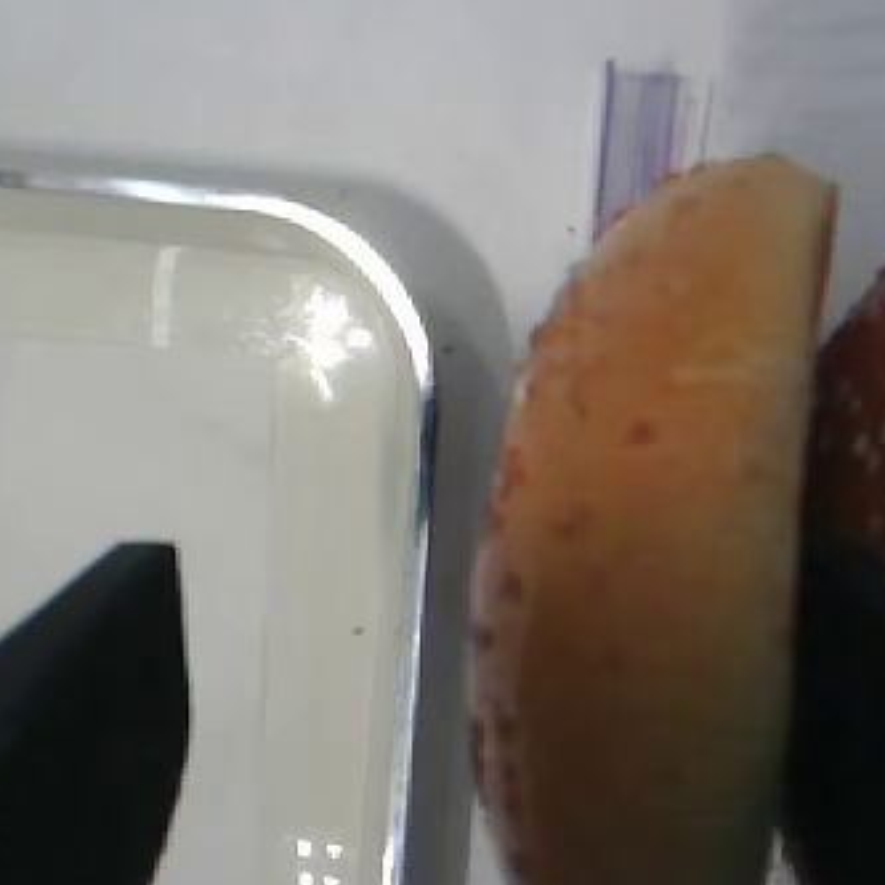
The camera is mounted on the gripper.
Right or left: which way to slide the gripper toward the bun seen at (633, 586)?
right

